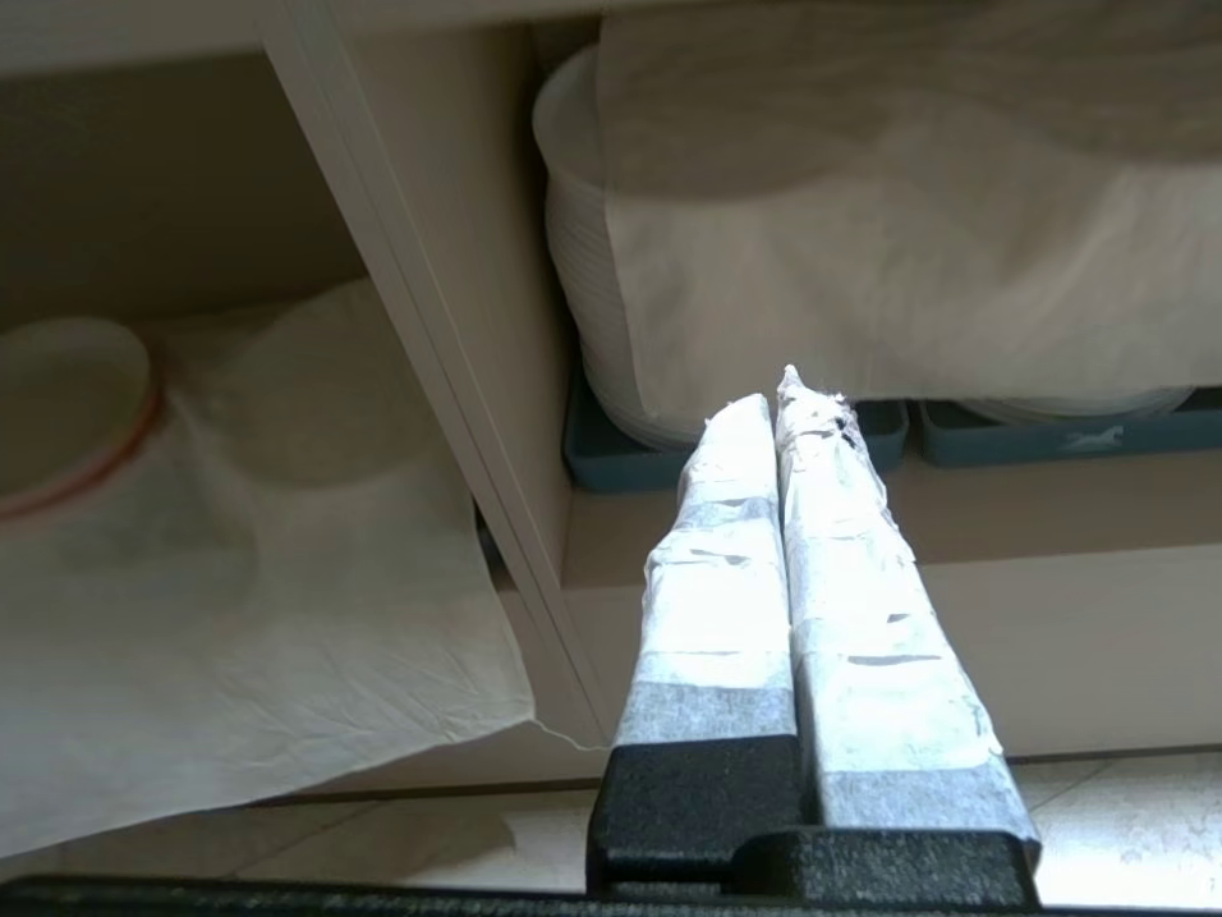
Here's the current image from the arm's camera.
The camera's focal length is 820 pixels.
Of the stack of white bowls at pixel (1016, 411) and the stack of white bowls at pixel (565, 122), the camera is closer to the stack of white bowls at pixel (565, 122).
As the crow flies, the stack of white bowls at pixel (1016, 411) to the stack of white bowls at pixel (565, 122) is thirty-seven centimetres.
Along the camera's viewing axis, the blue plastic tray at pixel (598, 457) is sixty-one centimetres out.
